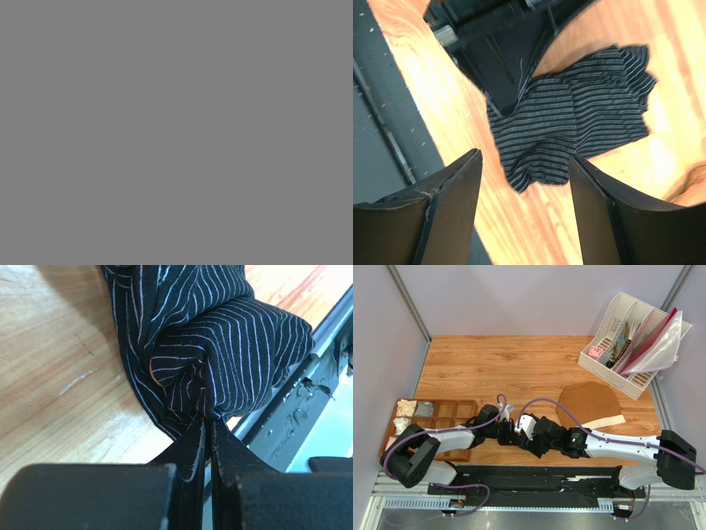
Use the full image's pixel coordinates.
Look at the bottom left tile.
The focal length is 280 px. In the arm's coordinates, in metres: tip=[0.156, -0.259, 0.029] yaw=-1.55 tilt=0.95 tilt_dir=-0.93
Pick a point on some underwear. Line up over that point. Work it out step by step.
Underwear: at (215, 344)
Spot straight below the gripper: (177, 400)
Gap right in the image ≈ -0.010 m (measured in the arm's xy plane; from this camera angle, the point appears right of the landing spot)
Gap up in the image ≈ 0.043 m
Image right, in the arm's axes = (cos(yaw), sin(yaw)) = (cos(-1.55), sin(-1.55)) = (0.021, -1.000)
Image up, in the arm's axes = (-sin(yaw), cos(yaw)) = (1.000, 0.021)
Move = gap right · image right + gap up · image up = -0.010 · (0.021, -1.000) + 0.043 · (1.000, 0.021) = (0.043, 0.011) m
Goal = tip + move = (0.156, -0.259) + (0.043, 0.011) = (0.199, -0.248) m
Distance to move = √(0.043² + 0.011²) = 0.044 m
Lined up before the move (within 0.02 m)? 0.044 ≥ 0.02, so no
